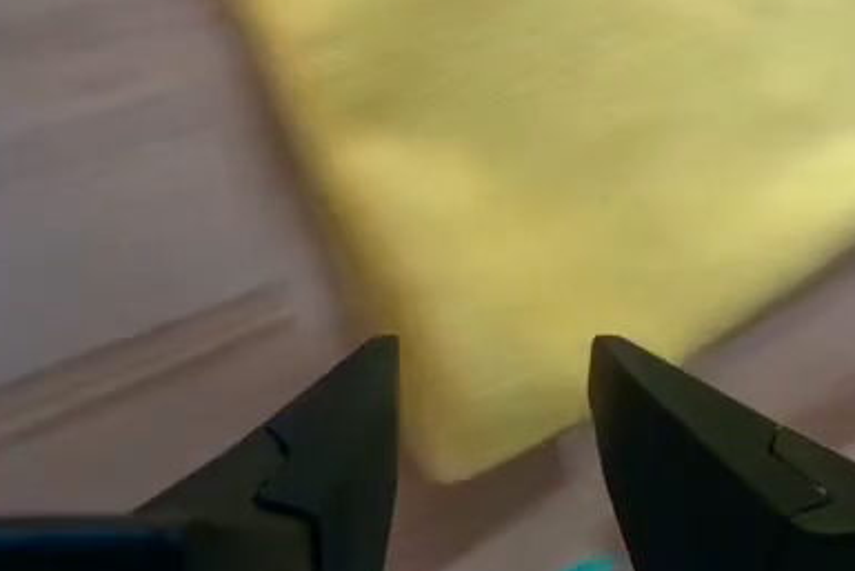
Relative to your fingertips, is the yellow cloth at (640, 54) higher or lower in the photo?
higher

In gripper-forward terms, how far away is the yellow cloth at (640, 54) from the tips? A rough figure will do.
~0.09 meters

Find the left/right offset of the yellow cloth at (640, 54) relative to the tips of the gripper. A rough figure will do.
0.04 meters right

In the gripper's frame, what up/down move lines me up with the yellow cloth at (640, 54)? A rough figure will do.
0.04 meters up

